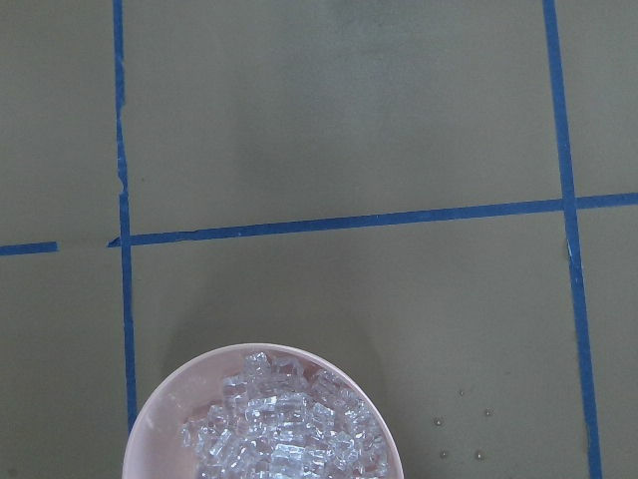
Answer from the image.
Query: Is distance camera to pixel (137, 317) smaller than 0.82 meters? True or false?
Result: true
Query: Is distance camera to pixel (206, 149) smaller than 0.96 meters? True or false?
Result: true
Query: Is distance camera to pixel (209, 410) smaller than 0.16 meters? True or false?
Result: false
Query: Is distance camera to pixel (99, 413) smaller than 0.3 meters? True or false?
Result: false
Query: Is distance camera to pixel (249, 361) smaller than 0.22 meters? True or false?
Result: false
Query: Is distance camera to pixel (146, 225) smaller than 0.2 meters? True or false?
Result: false
